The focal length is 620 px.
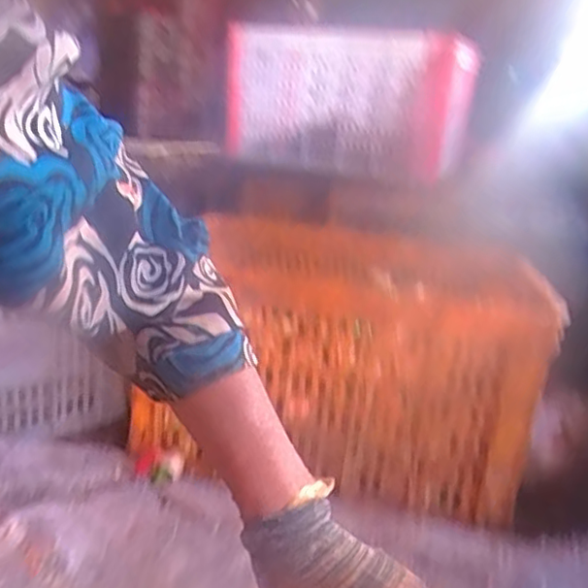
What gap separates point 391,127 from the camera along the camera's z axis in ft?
4.20

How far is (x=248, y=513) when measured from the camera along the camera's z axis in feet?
1.12

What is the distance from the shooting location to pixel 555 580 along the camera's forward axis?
643mm

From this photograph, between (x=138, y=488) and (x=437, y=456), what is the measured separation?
0.36 m

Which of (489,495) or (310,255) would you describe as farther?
(310,255)

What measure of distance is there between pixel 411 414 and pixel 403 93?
29.68 inches

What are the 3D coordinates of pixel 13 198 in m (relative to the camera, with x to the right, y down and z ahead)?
(-0.107, -0.037, 0.238)

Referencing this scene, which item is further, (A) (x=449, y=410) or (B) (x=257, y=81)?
(B) (x=257, y=81)

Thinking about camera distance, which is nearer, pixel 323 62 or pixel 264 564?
pixel 264 564

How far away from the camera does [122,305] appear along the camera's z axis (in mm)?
341

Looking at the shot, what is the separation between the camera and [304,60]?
4.431ft

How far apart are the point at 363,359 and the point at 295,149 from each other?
75.3cm

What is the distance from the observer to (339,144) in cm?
134.5

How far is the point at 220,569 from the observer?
0.66 metres

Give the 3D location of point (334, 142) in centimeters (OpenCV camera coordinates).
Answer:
(8.7, -32.8, 134.7)

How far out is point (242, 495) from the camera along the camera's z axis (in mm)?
345

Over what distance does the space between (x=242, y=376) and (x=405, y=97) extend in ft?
3.34

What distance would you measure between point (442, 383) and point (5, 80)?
597 millimetres

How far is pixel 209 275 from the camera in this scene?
1.309 ft

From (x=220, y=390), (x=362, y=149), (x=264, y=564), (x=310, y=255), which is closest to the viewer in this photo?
(x=264, y=564)

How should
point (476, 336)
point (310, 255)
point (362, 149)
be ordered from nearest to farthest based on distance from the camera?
point (476, 336) → point (310, 255) → point (362, 149)

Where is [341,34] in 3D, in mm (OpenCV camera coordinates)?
(96, -530, 1274)

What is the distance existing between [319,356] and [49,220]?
532 mm
